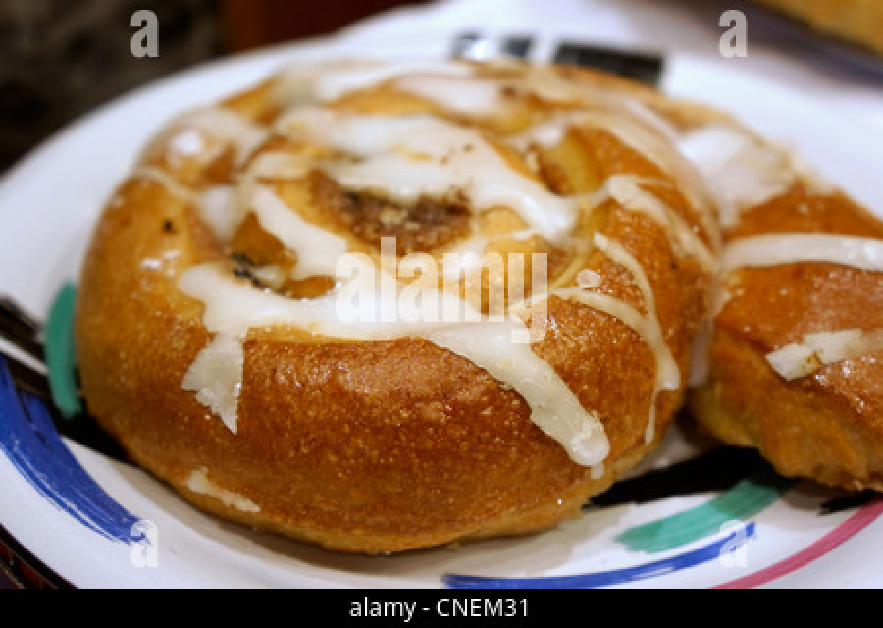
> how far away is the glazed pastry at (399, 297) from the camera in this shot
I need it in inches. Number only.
8.3
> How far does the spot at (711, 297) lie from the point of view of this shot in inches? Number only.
8.9
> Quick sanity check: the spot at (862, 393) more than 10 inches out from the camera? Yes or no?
No.
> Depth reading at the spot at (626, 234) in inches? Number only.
8.6
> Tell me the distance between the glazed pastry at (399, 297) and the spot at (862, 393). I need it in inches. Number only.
2.9
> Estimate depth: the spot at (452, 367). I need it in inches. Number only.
7.9
